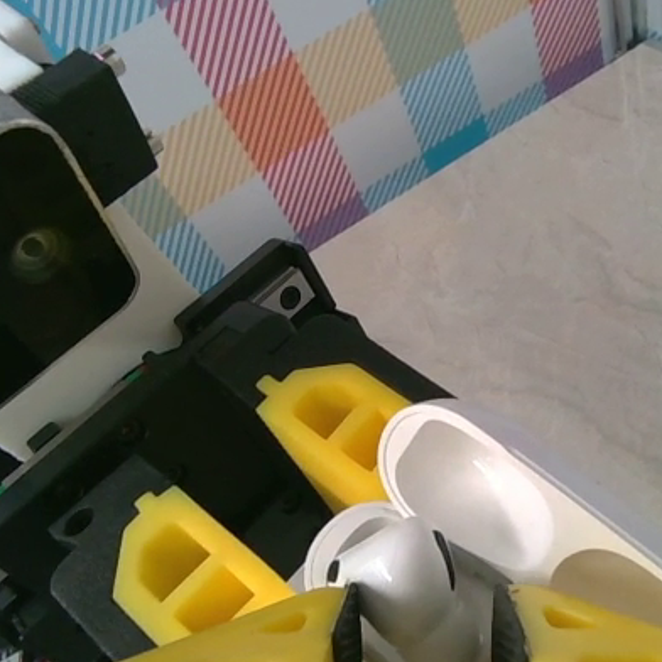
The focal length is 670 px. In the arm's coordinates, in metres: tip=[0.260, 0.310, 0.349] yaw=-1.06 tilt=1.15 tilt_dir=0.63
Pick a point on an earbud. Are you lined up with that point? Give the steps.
Earbud: at (402, 566)
Going straight down, the gripper lands at: (426, 620)
Error right in the image ~ 0.000 m
Error up in the image ~ 0.004 m
Image right, in the arm's axes = (cos(yaw), sin(yaw)) = (cos(-1.06), sin(-1.06)) = (0.489, -0.872)
Image up, in the arm's axes = (-sin(yaw), cos(yaw)) = (0.872, 0.489)
Move = error right * image right + error up * image up = 0.000 * (0.489, -0.872) + 0.004 * (0.872, 0.489) = (0.003, 0.002) m
New position = tip + move = (0.260, 0.310) + (0.003, 0.002) = (0.263, 0.312) m
Length of the move = sqrt(0.003**2 + 0.002**2) = 0.004 m
Lined up (within 0.02 m)? 0.004 < 0.02, so yes
